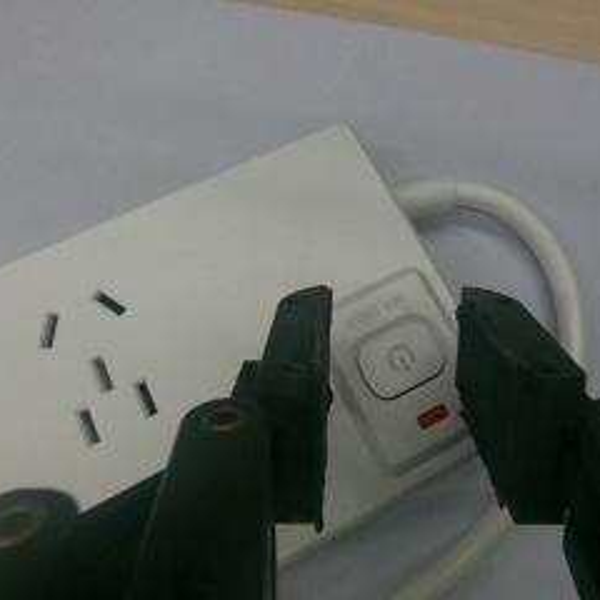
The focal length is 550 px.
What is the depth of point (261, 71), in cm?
17.0
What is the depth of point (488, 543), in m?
0.117
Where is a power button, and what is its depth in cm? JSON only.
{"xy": [391, 363], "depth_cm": 11.5}
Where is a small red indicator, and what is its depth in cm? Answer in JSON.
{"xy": [428, 418], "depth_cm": 11.2}
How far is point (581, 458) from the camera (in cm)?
6.7
